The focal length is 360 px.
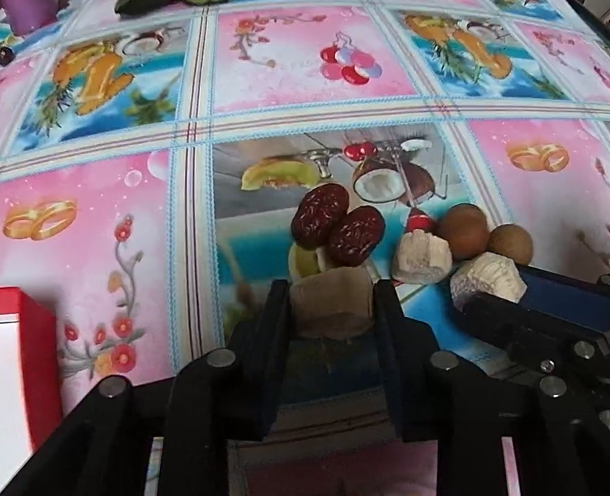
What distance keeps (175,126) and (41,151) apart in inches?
3.67

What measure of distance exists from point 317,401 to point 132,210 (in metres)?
0.118

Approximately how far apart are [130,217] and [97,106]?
0.318 feet

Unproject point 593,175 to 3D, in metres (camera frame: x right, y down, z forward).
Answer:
(0.191, -0.041, 0.182)

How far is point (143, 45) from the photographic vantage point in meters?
0.226

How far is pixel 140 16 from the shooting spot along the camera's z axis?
0.249 metres

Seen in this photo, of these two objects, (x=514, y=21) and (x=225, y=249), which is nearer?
(x=225, y=249)

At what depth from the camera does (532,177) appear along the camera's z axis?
178mm

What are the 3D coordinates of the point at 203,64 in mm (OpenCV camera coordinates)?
(-70, -119, 213)

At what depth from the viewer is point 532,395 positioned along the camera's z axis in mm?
67

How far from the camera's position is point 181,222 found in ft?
0.522

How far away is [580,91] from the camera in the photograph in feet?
0.745

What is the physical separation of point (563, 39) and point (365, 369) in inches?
15.79

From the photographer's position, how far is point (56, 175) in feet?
0.553

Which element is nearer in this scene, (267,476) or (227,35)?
(267,476)

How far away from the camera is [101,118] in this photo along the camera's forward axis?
0.188m

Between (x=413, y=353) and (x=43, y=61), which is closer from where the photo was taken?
(x=413, y=353)

